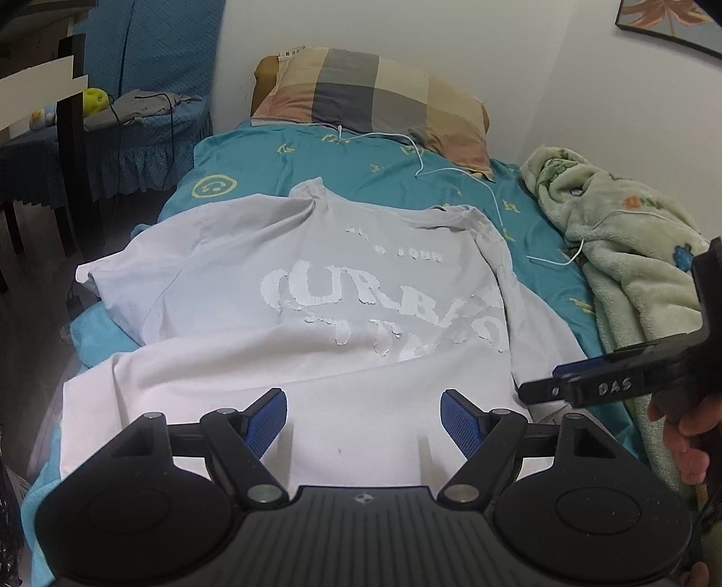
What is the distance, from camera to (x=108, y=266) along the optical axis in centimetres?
27.2

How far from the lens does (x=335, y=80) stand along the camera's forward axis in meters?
0.826

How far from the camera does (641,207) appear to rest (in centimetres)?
45.3

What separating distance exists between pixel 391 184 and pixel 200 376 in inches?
20.33

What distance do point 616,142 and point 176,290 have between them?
1262mm

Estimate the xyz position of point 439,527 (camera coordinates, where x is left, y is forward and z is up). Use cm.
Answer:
(-1.3, 5.0, -3.8)

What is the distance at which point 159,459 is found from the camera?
2.47 inches

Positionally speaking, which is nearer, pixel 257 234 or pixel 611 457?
pixel 611 457

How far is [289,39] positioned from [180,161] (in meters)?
0.601

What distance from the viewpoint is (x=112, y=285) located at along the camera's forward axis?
0.815 feet

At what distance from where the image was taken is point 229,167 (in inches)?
20.81

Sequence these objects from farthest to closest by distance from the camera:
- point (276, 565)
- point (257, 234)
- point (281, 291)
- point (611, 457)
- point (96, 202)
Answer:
point (96, 202) → point (257, 234) → point (281, 291) → point (611, 457) → point (276, 565)

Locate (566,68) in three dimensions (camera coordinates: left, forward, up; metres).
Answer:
(-0.836, 0.921, 1.018)

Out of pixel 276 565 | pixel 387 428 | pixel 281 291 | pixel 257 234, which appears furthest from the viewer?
pixel 257 234

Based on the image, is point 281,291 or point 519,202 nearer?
point 281,291

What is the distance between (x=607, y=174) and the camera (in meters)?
0.574

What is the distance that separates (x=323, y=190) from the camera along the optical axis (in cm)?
48.2

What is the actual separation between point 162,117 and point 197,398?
873 mm

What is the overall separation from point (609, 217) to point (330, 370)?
1.974 feet

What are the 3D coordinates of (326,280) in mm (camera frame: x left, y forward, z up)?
(37, 319, 32)

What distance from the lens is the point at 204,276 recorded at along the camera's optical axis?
0.292 m

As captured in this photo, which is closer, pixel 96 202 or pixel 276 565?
pixel 276 565

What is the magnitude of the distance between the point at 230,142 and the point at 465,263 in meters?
0.568
